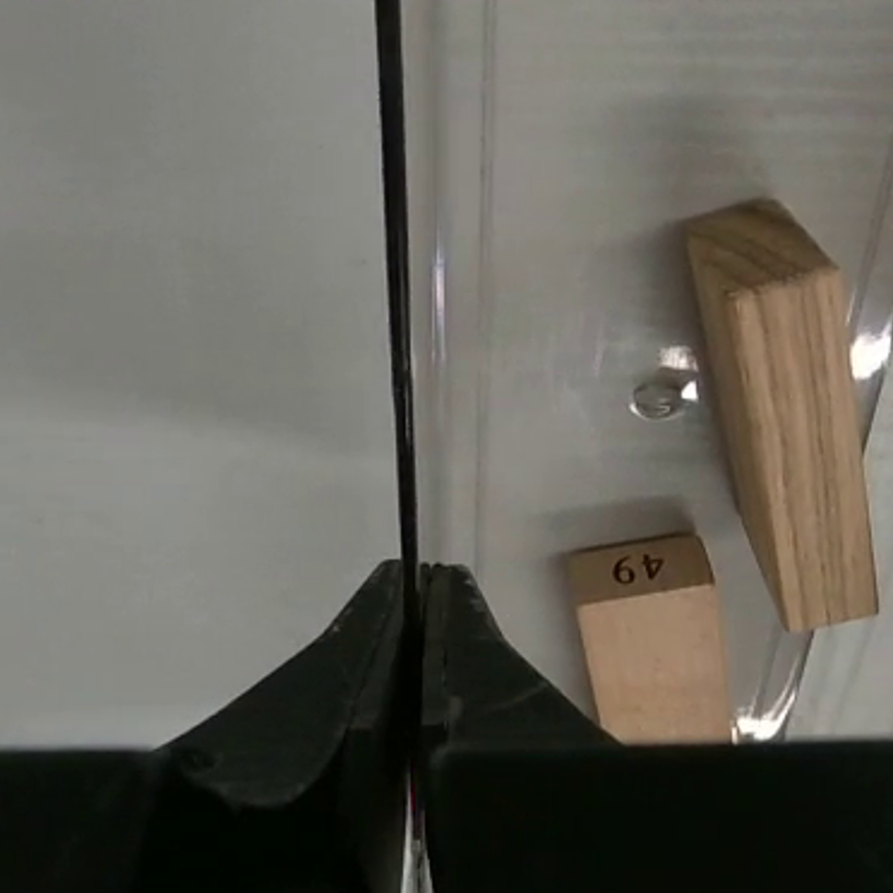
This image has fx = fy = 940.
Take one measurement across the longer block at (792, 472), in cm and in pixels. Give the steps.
Real size ≈ 6.6 cm
Edges: (756, 200), (814, 628)
Apparent size = √((814 − 756)² + (628 − 200)²) = 432 px
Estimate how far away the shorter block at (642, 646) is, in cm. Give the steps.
Real size ≈ 2.5 cm
Edges: (584, 657), (722, 633)
Apparent size = √((722 − 584)² + (657 − 633)²) = 140 px
Distance = focal length × real size / apparent size = 940 × 2.5 / 140 = 16.8 cm
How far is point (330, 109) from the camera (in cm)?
13.7
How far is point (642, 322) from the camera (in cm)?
15.4
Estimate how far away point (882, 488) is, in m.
0.169
